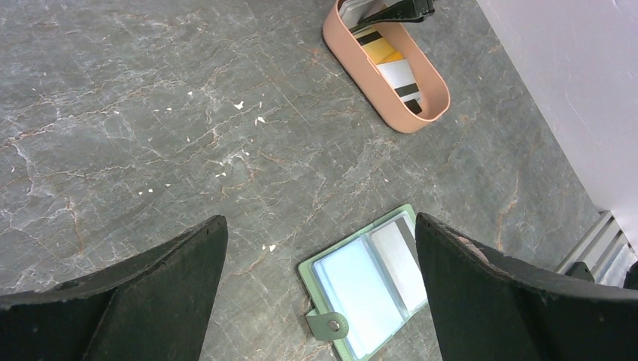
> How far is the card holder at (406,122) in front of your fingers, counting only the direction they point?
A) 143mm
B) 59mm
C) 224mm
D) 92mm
C) 224mm
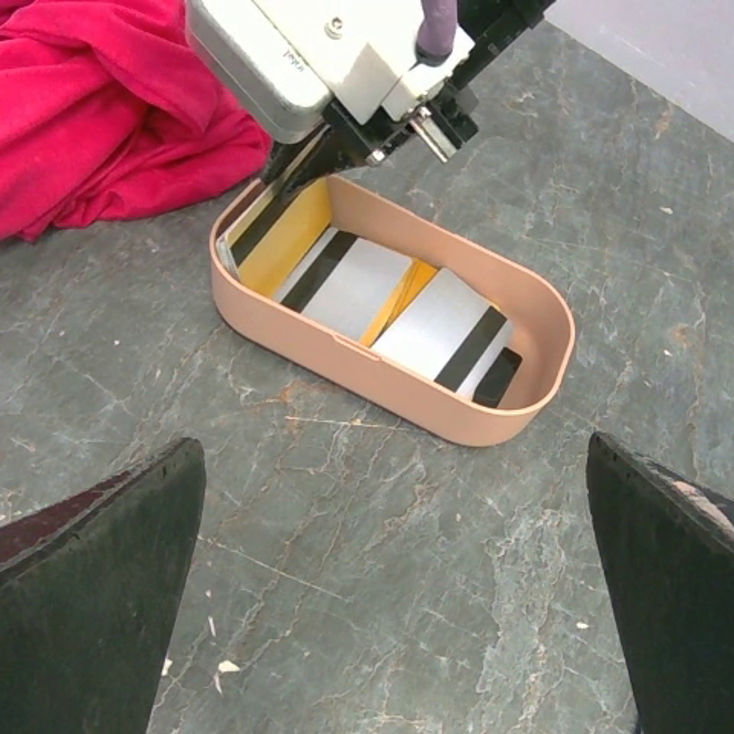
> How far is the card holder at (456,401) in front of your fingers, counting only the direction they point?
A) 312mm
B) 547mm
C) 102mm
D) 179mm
C) 102mm
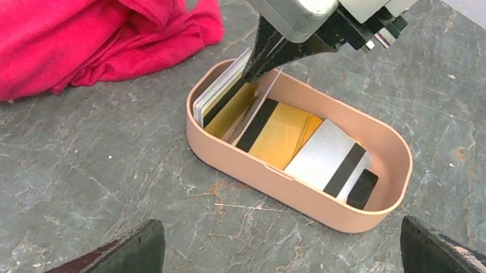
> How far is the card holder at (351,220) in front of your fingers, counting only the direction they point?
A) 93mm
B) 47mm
A) 93mm
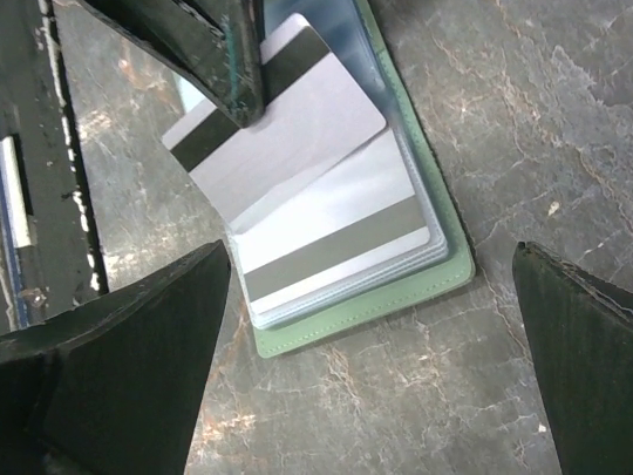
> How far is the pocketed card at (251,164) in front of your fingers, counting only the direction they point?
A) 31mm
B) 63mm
B) 63mm
